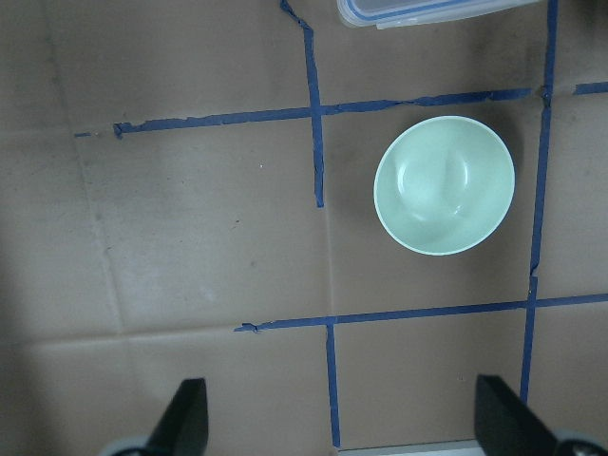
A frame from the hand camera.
Pixel <6, 85> is less than 10 inches from camera, true?
a. No
b. Yes
Answer: a. No
Pixel <513, 53> is less than 7 inches from camera, true?
a. No
b. Yes
Answer: a. No
Pixel <383, 417> is less than 18 inches from camera, true?
a. Yes
b. No
Answer: b. No
Pixel <47, 62> is less than 40 inches from camera, true?
a. No
b. Yes
Answer: b. Yes
Pixel <277, 382> is less than 41 inches from camera, true?
a. No
b. Yes
Answer: b. Yes
